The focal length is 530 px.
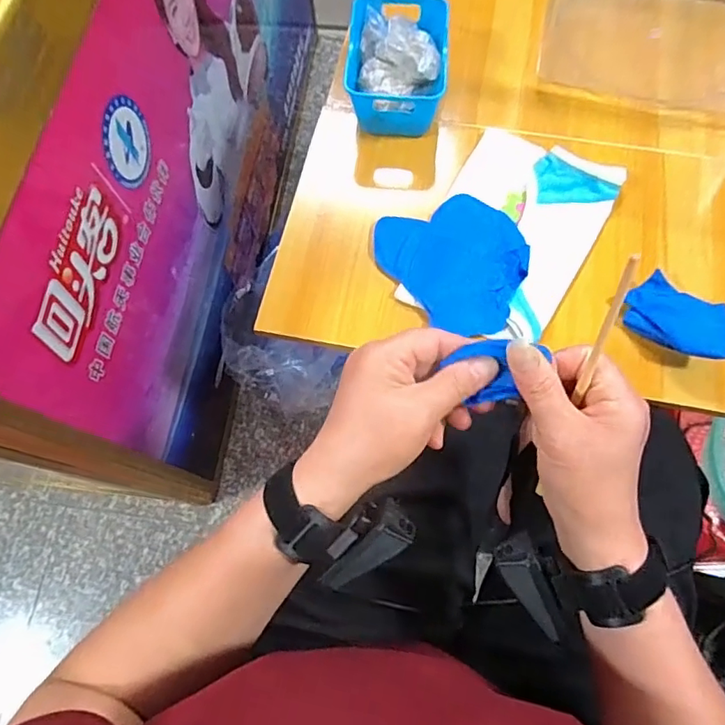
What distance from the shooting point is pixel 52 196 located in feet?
1.492

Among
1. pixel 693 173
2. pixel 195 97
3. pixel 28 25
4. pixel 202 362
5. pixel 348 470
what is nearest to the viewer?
pixel 348 470

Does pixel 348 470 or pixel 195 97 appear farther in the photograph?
pixel 195 97

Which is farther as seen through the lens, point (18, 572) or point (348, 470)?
point (18, 572)

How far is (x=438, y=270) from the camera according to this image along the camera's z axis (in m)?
0.520

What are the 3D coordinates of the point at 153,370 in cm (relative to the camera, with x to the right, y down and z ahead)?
(-26.2, 1.0, 66.8)

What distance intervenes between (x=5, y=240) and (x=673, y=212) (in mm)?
614

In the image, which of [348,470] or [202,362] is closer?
[348,470]

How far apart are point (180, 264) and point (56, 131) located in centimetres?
26.4

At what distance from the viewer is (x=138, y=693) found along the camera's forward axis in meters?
0.312

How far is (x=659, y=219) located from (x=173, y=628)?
569 mm

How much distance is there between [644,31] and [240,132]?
580 millimetres

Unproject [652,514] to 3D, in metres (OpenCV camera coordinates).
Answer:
(0.255, 0.134, 0.453)

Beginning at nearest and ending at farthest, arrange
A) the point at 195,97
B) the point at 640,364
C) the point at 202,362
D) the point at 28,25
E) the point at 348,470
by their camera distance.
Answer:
the point at 348,470 → the point at 28,25 → the point at 640,364 → the point at 195,97 → the point at 202,362

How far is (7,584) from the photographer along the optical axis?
88.5cm

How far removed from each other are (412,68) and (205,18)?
1.075ft

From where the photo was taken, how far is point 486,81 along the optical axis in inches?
24.18

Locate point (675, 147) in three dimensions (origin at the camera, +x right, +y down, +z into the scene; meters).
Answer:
(0.342, -0.235, 0.567)

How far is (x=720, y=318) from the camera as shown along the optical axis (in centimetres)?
46.7

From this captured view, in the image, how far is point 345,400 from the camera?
32.2 centimetres

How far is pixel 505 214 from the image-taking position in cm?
53.8

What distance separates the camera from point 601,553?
30.2cm

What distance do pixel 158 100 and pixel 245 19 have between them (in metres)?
0.323
